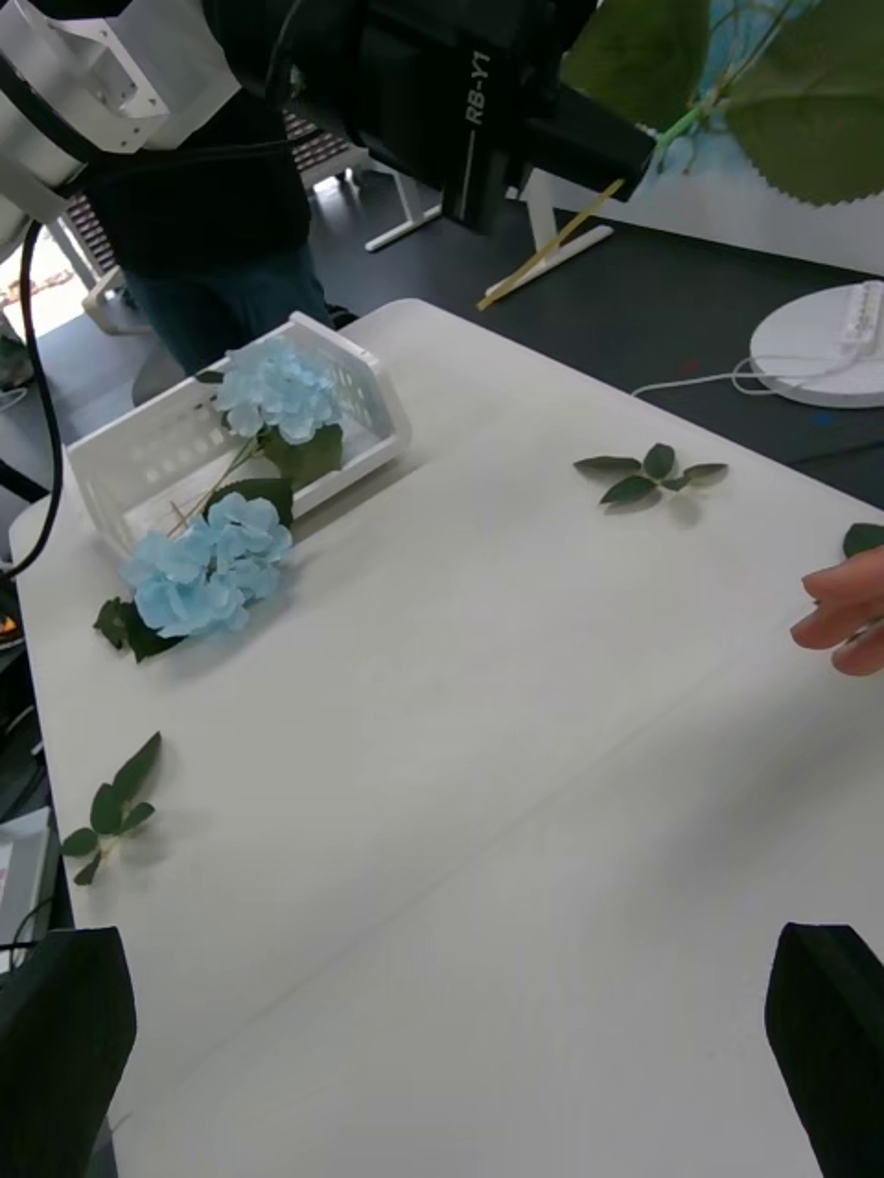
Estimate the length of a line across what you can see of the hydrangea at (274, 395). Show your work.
Actual size ≈ 12.0 cm
Endpoints: (227, 419), (324, 370)
Size in the image = √((324 - 227)² + (419 - 370)²) = 109 px
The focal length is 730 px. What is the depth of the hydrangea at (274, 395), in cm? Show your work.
Distance from the camera = focal length · actual size / size in the image = 730 · 12.0 / 109 = 80.4 cm
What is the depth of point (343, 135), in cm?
34.6
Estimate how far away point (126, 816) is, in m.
0.618
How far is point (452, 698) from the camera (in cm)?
60.4
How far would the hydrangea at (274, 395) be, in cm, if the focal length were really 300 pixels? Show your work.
Distance from the camera = focal length · actual size / size in the image = 300 · 12.0 / 109 = 33.0 cm
